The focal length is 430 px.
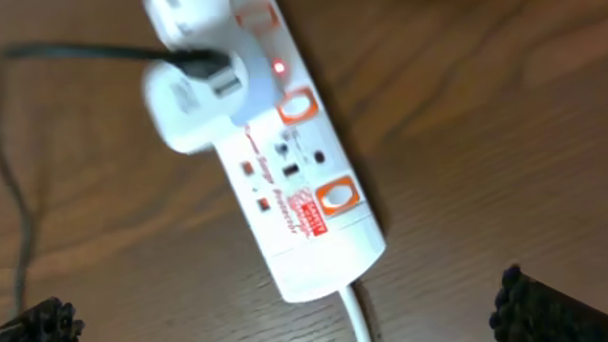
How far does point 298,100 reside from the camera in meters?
0.24

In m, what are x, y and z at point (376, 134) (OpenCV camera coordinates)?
(0.042, -0.022, 0.254)

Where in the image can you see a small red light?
(279, 67)

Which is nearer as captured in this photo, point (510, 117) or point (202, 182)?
point (510, 117)

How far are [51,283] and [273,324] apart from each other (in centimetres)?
16.6

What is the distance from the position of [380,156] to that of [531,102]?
0.09 metres

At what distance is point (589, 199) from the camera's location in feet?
0.78

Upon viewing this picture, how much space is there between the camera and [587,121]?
0.24 m

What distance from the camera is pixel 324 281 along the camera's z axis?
9.28 inches

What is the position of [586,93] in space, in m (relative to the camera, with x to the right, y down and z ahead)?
(0.149, -0.041, 0.236)

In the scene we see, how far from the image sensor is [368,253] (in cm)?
23.5

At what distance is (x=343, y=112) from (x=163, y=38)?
0.11 meters

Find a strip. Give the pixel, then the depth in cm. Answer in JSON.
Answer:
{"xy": [285, 181], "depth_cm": 23.8}

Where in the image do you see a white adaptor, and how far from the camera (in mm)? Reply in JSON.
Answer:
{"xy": [182, 105], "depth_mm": 209}

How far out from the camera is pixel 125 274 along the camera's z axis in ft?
0.93

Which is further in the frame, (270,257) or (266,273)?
(266,273)

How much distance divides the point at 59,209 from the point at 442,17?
279mm

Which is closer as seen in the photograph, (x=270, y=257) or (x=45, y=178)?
(x=270, y=257)

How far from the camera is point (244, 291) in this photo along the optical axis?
0.890 ft

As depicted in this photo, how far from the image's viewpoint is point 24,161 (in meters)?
0.29
